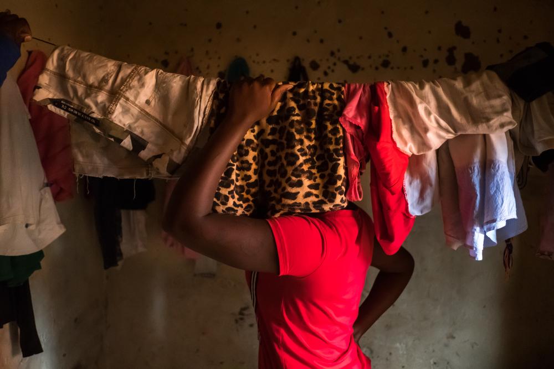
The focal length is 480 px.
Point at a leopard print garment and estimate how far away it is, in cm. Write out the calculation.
Location: (287, 156)
Opposite edges: (234, 213), (342, 85)
Apparent span = sqrt((342 - 234)^2 + (213 - 85)^2) = 167 px
Physical span ≈ 39.9 cm
Depth = focal length * physical span / apparent span = 480 * 39.9 / 167 = 114.7 cm
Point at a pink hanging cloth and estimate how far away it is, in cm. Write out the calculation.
Location: (383, 161)
Opposite edges: (357, 83), (396, 249)
Apparent span = sqrt((396 - 357)^2 + (249 - 83)^2) = 171 px
Physical span ≈ 41.1 cm
Depth = focal length * physical span / apparent span = 480 * 41.1 / 171 = 115.4 cm
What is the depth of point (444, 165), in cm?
122.6
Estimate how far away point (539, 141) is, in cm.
115.0
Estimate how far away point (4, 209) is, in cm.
127.5
